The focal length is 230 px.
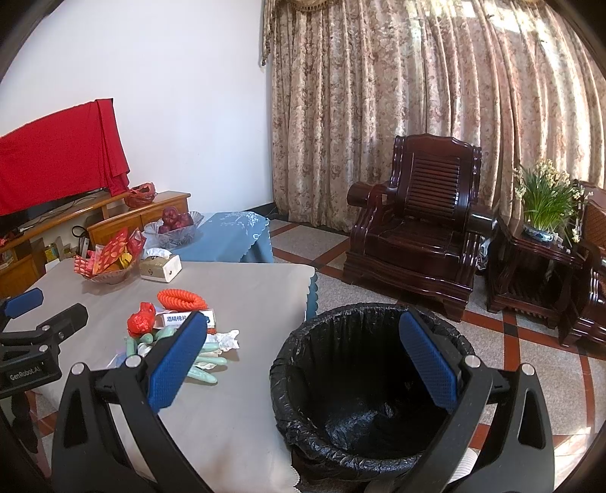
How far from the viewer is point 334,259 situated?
1764mm

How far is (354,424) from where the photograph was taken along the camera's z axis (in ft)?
1.274

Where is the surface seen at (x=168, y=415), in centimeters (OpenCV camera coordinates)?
(-20.6, 25.2, 23.9)

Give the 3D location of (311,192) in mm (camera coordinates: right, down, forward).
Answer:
(78, -595, 2415)

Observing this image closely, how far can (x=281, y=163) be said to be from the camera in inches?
98.81

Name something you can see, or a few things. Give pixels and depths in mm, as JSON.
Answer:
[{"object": "black-lined bin", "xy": [371, 387], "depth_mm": 455}]

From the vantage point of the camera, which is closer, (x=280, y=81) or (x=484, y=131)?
(x=484, y=131)

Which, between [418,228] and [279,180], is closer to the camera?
[418,228]

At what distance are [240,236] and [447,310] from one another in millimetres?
1125

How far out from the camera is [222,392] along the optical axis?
0.972 ft

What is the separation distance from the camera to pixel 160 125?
1.499 m

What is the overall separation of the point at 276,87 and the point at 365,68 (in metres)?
1.098

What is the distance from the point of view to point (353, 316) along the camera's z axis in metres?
0.434

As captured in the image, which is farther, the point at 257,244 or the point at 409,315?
the point at 257,244

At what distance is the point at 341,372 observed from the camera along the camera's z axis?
17.93 inches

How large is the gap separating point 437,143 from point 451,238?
72.8cm

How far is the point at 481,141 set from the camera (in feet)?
4.002

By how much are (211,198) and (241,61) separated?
5.219 ft
